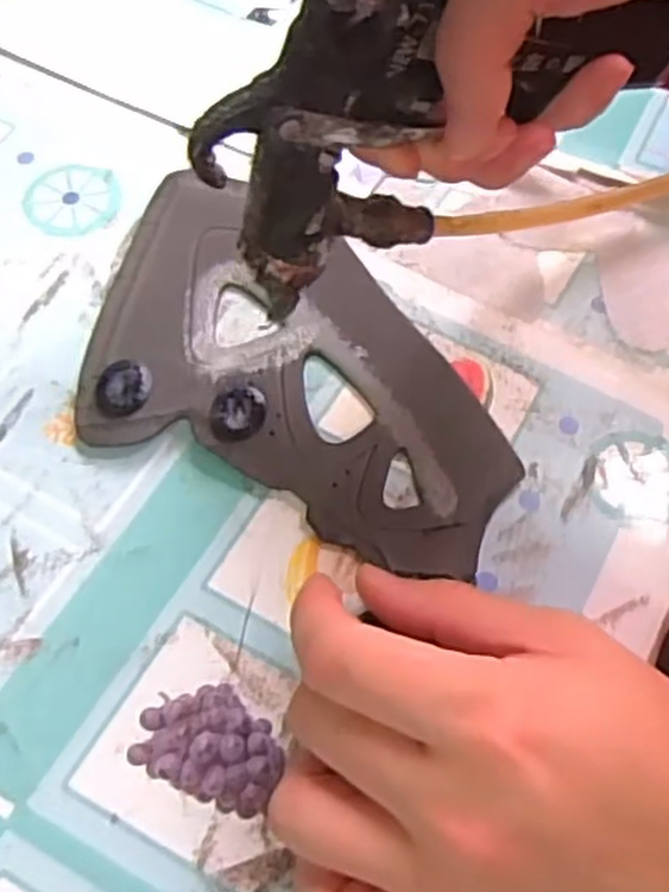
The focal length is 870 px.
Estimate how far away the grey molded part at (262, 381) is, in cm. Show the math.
Edges: (104, 296), (525, 471)
Physical size ≈ 17.5 cm
Size in the image = √((525 - 104)² + (471 - 296)²) = 456 px
Depth = focal length · physical size / size in the image = 870 · 17.5 / 456 = 33.4 cm
